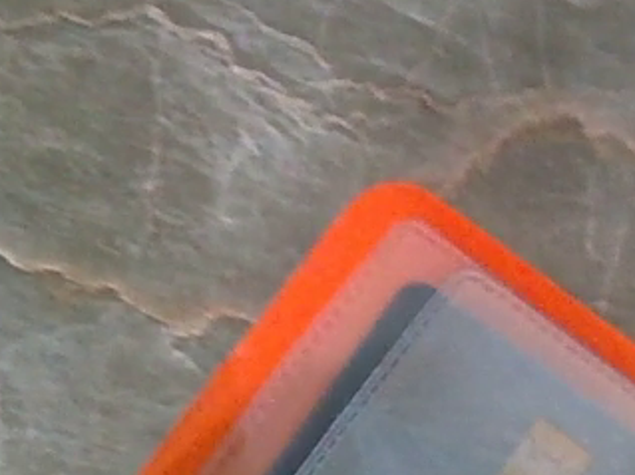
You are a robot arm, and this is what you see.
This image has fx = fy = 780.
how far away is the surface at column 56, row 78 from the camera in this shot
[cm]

10.8 centimetres

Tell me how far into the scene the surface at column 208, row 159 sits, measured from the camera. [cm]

10.5 centimetres

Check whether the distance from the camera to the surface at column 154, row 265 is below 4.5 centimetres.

no

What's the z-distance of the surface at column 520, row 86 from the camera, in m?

0.105 metres

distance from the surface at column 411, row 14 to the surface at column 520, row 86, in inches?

0.7 inches

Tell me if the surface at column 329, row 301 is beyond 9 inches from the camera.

no

